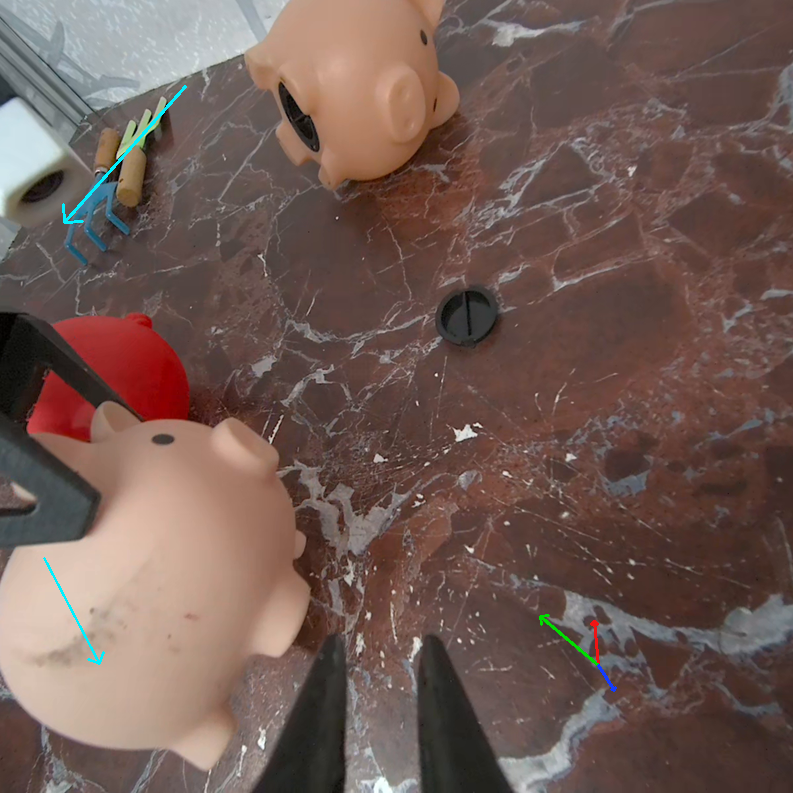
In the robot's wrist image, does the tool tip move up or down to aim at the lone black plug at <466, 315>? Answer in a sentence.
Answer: In the wrist camera frame, the gripper points at the lone black plug at <466, 315> by going up.
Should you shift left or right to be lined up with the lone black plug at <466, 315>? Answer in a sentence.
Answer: The side of the gripper that the lone black plug at <466, 315> is on is the right.
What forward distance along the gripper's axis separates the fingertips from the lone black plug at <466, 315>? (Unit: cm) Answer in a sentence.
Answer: Measured along the approach axis, the fingertips are short of the lone black plug at <466, 315> by 18.7 centimeters.
